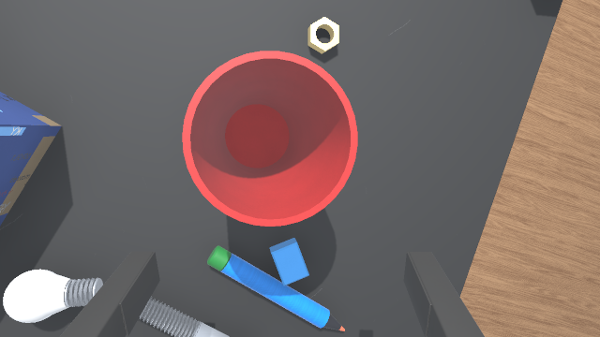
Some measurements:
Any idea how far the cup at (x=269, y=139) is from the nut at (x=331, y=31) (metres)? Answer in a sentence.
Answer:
The 3D distance between the cup at (x=269, y=139) and the nut at (x=331, y=31) comes to 0.084 metres.
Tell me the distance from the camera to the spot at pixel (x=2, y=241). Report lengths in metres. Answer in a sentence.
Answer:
The distance between the camera and the spot at pixel (x=2, y=241) comes out to 0.238 metres.
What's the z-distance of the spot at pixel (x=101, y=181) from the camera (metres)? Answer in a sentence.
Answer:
Relative to the camera, the spot at pixel (x=101, y=181) sits at a depth of 0.245 metres.
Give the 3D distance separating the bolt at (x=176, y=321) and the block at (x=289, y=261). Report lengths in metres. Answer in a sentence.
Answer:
Measured in 3D, the distance from the bolt at (x=176, y=321) to the block at (x=289, y=261) is 0.082 metres.
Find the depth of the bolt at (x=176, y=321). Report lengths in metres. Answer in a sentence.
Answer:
From the viewpoint of this photo, the bolt at (x=176, y=321) is 0.244 metres away.
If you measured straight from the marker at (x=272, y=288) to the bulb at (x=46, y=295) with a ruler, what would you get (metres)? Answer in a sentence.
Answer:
distance from the marker at (x=272, y=288) to the bulb at (x=46, y=295) is roughly 0.136 metres
